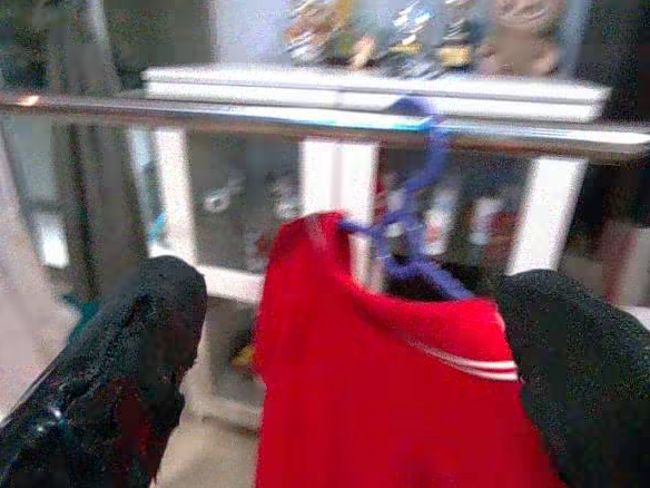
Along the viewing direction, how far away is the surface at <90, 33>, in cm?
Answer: 104.6 centimeters
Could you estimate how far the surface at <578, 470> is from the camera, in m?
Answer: 0.077 meters
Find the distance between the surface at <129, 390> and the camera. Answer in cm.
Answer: 6.7 centimeters
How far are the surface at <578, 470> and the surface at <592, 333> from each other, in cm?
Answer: 2.3 centimeters
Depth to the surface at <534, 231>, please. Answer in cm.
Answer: 68.9 centimeters
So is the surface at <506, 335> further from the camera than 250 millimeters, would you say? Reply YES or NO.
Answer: NO
